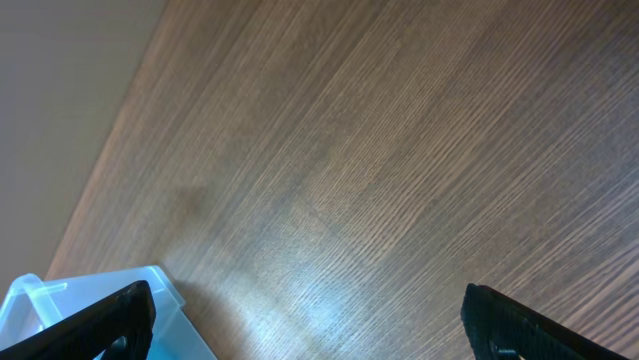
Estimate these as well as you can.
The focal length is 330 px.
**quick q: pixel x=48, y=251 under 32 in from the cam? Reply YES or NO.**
YES

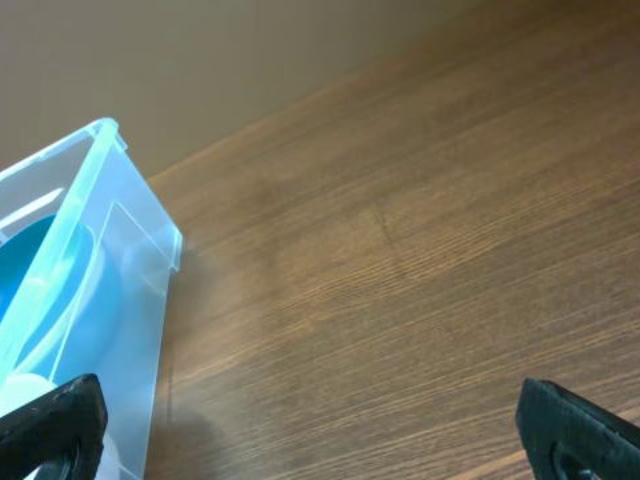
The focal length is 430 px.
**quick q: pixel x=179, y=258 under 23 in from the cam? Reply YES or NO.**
YES

